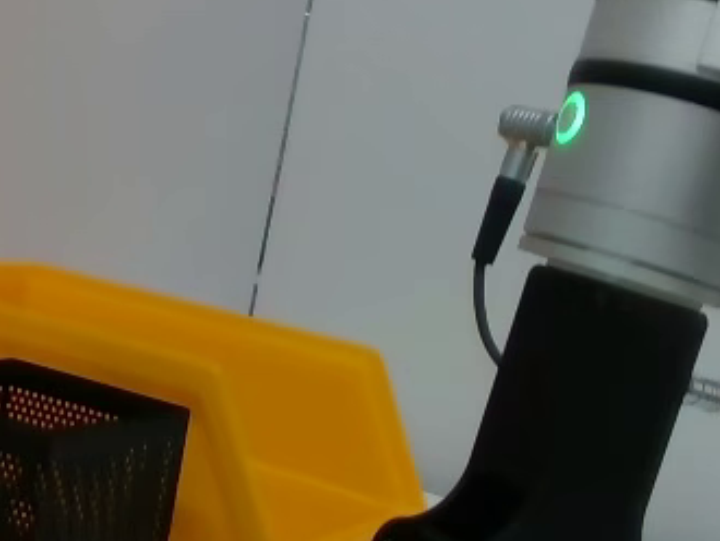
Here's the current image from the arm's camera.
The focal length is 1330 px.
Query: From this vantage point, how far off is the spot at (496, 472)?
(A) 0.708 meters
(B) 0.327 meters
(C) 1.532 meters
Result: (B) 0.327 meters
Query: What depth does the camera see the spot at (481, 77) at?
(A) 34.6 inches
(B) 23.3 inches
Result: (A) 34.6 inches
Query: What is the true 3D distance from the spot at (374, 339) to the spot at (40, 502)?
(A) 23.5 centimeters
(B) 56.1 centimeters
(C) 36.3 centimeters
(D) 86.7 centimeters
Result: (B) 56.1 centimeters
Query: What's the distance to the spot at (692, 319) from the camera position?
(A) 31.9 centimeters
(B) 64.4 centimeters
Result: (A) 31.9 centimeters
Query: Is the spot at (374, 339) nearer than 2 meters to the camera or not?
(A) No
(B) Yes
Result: (B) Yes
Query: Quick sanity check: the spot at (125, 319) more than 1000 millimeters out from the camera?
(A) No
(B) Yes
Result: (A) No
